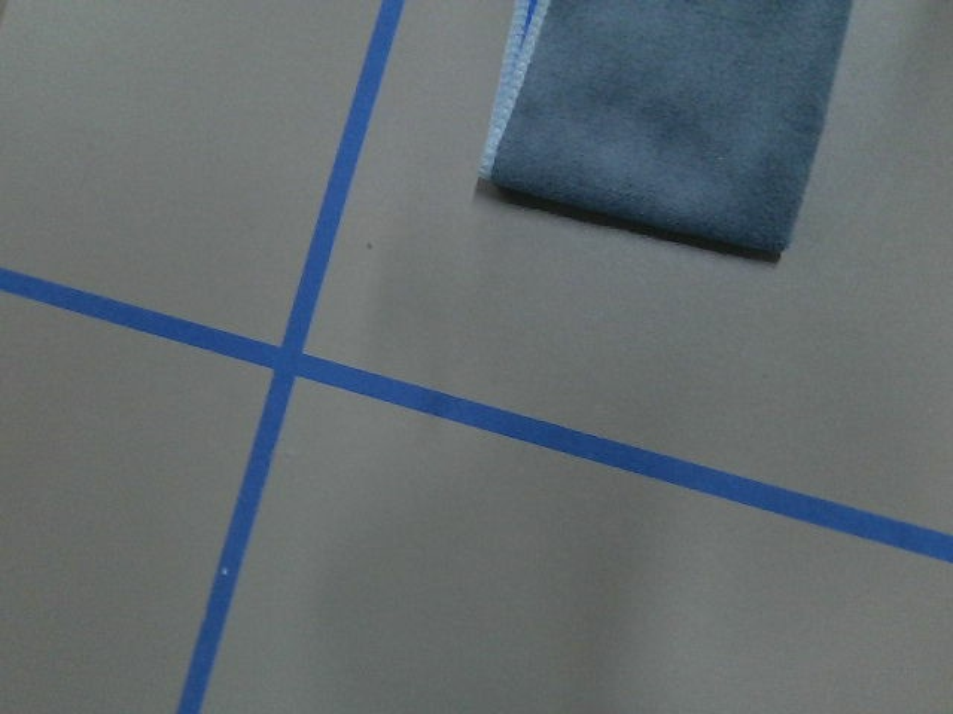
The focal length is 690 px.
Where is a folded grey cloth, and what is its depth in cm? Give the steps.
Position in the image: (669, 106)
Endpoints: (503, 58), (821, 132)
Size in the image = sqrt((821 - 503)**2 + (132 - 58)**2) = 326 px
Real size ~ 12.8 cm
Distance = focal length * real size / size in the image = 690 * 12.8 / 326 = 27.1 cm
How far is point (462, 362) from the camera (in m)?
0.283
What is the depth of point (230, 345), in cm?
29.7
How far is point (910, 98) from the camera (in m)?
0.267
